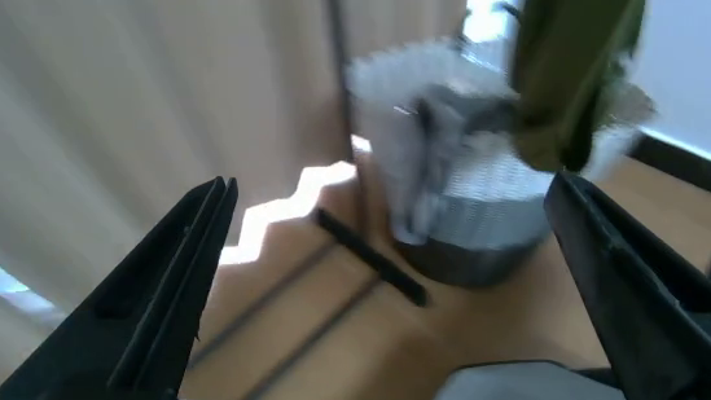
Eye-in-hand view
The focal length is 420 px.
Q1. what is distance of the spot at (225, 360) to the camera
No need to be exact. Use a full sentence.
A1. The spot at (225, 360) lies at roughly 0.91 metres from the camera.

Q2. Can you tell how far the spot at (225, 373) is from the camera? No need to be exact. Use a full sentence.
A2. The range from the camera to the spot at (225, 373) is 0.89 metres.

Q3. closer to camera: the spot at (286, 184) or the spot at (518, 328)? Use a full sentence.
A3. In this photo, of the spot at (286, 184) and the spot at (518, 328), the one closer to the camera is the spot at (518, 328).

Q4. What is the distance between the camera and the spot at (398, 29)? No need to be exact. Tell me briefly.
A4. The depth at the spot at (398, 29) is 1.12 metres.

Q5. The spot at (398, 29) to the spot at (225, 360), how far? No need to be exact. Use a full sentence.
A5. The 3D distance between the spot at (398, 29) and the spot at (225, 360) comes to 0.91 metres.

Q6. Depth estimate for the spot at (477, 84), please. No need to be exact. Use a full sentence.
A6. Measured from the camera, the spot at (477, 84) is 0.91 metres away.

